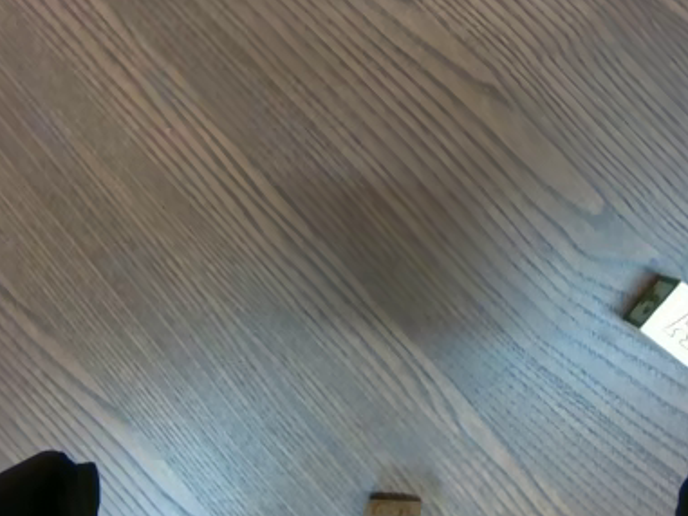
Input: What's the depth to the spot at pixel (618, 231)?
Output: about 293 millimetres
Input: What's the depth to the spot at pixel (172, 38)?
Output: about 333 millimetres
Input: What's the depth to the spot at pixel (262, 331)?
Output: about 332 millimetres
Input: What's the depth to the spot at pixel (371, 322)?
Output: about 319 millimetres
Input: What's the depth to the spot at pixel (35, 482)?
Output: about 82 millimetres
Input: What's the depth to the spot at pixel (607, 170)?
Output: about 292 millimetres
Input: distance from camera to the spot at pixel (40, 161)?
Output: about 352 millimetres
